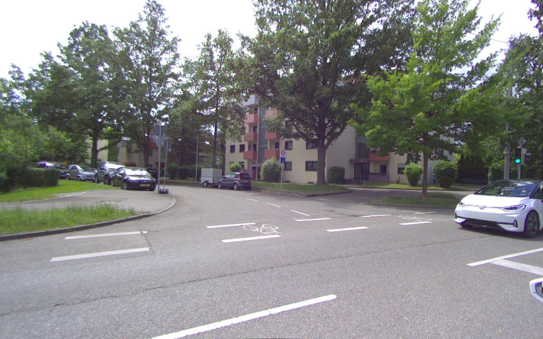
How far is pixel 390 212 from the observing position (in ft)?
37.6

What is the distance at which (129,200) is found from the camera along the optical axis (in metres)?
11.7

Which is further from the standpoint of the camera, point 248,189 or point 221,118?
point 221,118

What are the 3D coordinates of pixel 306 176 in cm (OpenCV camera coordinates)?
(414, 54, 3543)

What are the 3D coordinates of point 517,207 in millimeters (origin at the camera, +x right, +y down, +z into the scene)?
(6767, 961, 7726)

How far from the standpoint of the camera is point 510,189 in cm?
979

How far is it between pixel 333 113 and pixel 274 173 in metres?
14.9

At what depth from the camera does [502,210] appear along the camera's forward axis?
7.96 meters

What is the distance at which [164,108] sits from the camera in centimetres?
3652

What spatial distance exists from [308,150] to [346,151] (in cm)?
534

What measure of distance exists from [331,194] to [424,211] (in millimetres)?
7490

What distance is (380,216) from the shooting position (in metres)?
10.3

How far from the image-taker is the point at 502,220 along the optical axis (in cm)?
814

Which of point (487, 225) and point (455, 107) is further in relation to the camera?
point (455, 107)

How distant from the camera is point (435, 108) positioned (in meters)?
14.4

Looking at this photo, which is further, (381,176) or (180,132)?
(180,132)

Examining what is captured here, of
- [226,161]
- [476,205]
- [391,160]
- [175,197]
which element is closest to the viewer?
[476,205]

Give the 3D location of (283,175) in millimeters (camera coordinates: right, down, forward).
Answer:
(1371, 499, 38225)

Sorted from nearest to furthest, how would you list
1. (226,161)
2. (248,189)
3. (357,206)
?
1. (357,206)
2. (248,189)
3. (226,161)

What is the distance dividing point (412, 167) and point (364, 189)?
30.0ft

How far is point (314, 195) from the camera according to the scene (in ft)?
59.1

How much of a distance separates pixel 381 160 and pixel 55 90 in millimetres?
43230

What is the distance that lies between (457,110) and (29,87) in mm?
50502
